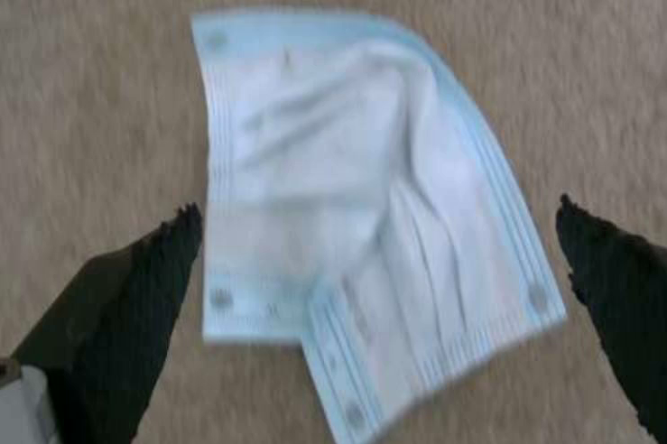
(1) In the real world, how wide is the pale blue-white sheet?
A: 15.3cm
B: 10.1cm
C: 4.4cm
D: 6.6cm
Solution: B
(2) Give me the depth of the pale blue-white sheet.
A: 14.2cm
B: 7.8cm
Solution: A
